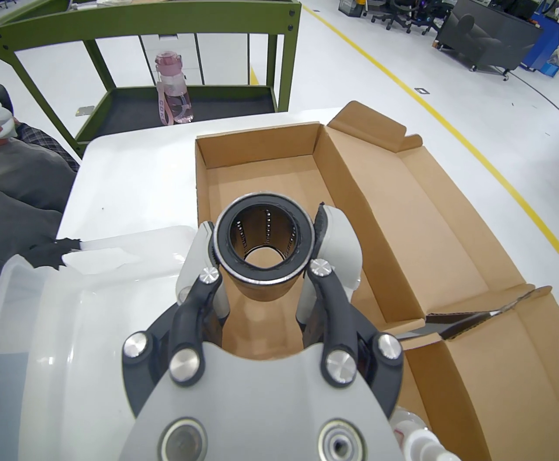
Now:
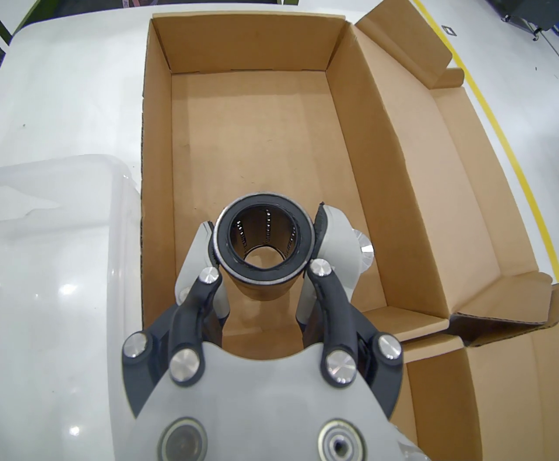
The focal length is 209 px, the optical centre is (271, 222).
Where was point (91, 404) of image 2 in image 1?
hidden
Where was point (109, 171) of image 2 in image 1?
[185, 235]
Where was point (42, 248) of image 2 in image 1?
[116, 296]
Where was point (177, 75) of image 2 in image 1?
[211, 169]
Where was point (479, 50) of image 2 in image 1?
[454, 101]
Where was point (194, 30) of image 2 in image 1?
[222, 143]
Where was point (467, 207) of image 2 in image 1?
[440, 237]
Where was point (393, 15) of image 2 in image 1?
[352, 114]
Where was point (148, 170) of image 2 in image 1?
hidden
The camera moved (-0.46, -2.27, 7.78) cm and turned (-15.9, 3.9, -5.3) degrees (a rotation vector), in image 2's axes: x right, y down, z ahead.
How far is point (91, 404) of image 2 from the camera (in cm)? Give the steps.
Match in image 1: hidden, so can't triangulate
Depth by eye ≈ 16.4 cm
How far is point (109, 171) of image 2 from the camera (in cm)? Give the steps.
Match in image 1: (185, 235)
Lens distortion: small
Without the rotation = (185, 235) rotated by (15.9, -3.9, 5.3) degrees = (167, 166)
Shift in x = 167 - 109 = 58 px
Pixels from centre = 167 - 271 = -104 px
Depth = (focal length × move right - pixels from centre × move ahead) / shift = (209 × (-0.46) - (-104) × 7.78) / 58 = (-96.14 - (-809.12)) / 58 = 712.98 / 58 = 12.3 cm
